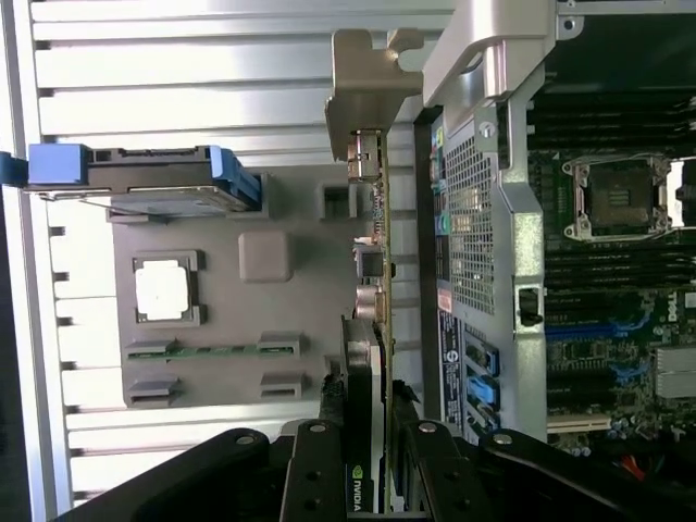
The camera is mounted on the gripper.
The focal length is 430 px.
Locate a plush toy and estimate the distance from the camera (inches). This photo doesn't show any plush toy.
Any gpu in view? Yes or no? yes
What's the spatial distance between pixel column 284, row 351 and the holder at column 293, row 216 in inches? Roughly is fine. around 5 inches
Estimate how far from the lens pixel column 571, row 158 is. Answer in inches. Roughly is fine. around 15 inches
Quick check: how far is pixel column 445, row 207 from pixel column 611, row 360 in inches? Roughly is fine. around 8 inches
